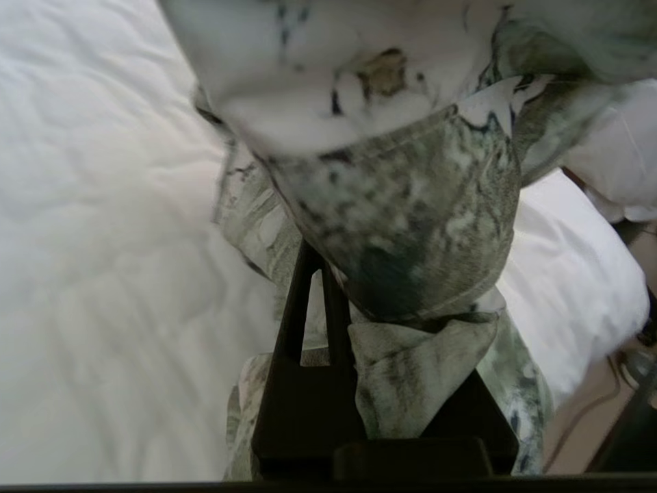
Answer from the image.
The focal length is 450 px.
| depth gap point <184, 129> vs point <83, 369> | 11.5 centimeters. |
